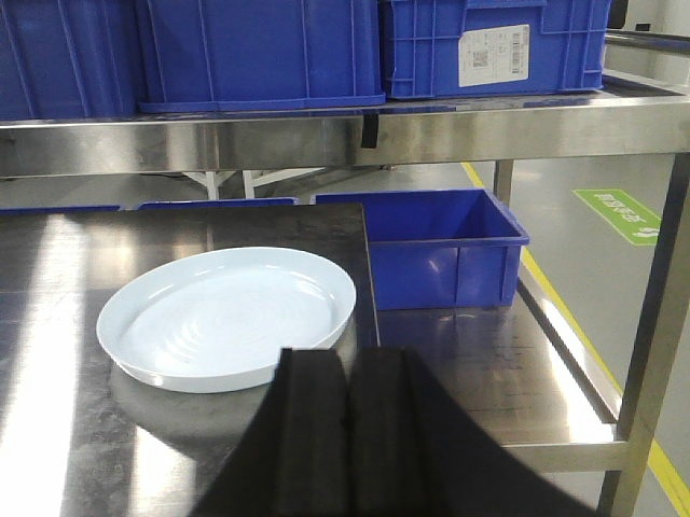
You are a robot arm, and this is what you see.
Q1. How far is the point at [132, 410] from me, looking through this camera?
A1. Approximately 315 mm

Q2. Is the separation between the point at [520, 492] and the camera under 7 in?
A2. Yes

